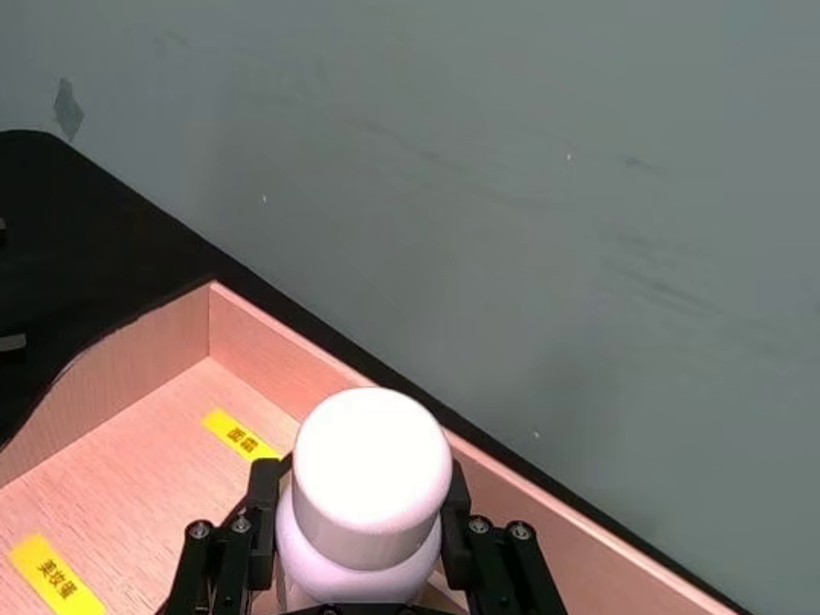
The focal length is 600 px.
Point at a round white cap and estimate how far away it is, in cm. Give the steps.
Location: (370, 481)
Edge pixels: (367, 570), (376, 388)
Span in pixels = √((376 − 367)² + (570 − 388)²) = 182 px
True span ≈ 3.9 cm
Depth = focal length × true span / span in pixels = 600 × 3.9 / 182 = 12.9 cm
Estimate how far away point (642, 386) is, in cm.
36.3
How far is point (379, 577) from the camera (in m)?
0.13
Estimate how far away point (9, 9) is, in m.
0.71
